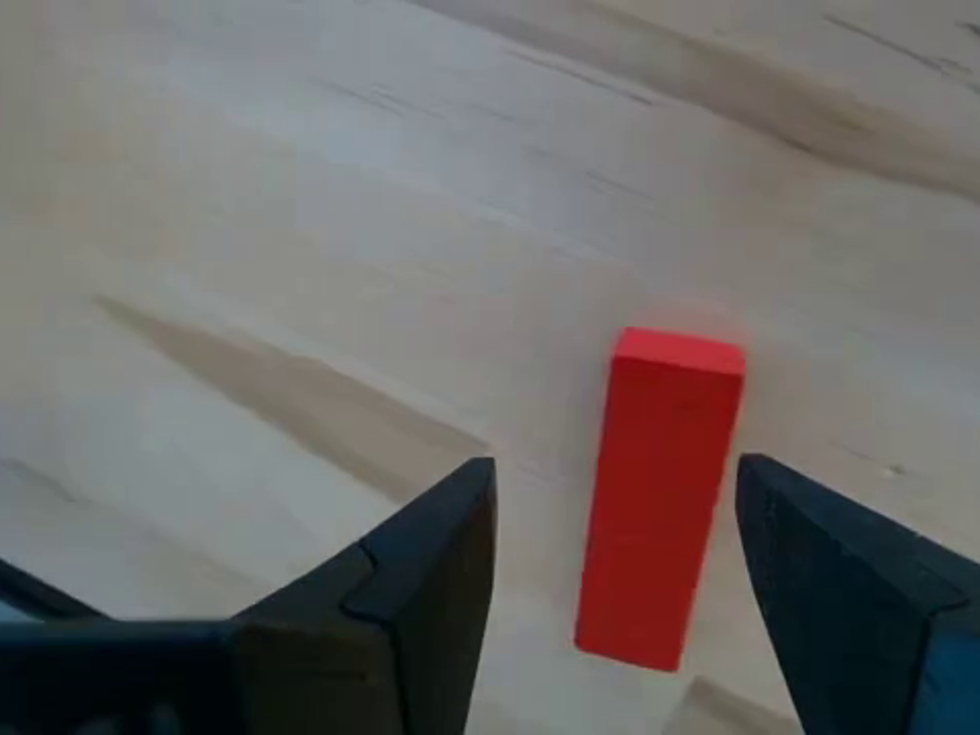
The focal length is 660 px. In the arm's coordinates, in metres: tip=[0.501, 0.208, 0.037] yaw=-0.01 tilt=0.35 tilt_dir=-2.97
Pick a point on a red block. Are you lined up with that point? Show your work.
Red block: pixel (660, 493)
Going straight down, the gripper lands at: (653, 426)
Error right in the picture ≈ 0.003 m
Error up in the picture ≈ -0.015 m
Picture right, in the arm's axes = (cos(yaw), sin(yaw)) = (cos(-0.01), sin(-0.01)) = (1.000, -0.010)
Picture up, in the arm's axes = (-sin(yaw), cos(yaw)) = (0.010, 1.000)
Move = error right · picture right + error up · picture up = 0.003 · (1.000, -0.010) + (-0.015) · (0.010, 1.000) = (0.003, -0.015) m
Goal = tip + move = (0.501, 0.208) + (0.003, -0.015) = (0.504, 0.193) m
Distance to move = √(0.003² + (-0.015)²) = 0.015 m
Lined up (within 0.02 m)? 0.015 < 0.02, so yes
